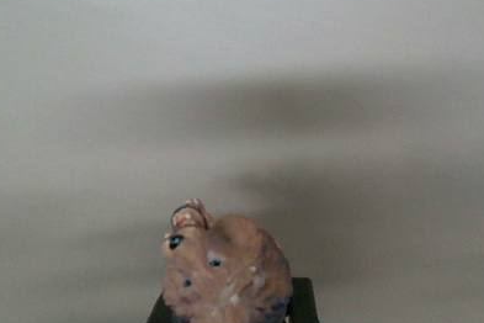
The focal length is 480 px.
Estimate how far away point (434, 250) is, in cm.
26.2
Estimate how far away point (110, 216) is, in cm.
25.7
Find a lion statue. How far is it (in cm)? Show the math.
Location: (227, 300)
Opposite edges: (168, 307), (287, 307)
Apparent span = 287 - 168 = 119 px
Actual span ≈ 3.2 cm
Depth = focal length * actual span / apparent span = 480 * 3.2 / 119 = 12.9 cm
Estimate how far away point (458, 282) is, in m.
0.27
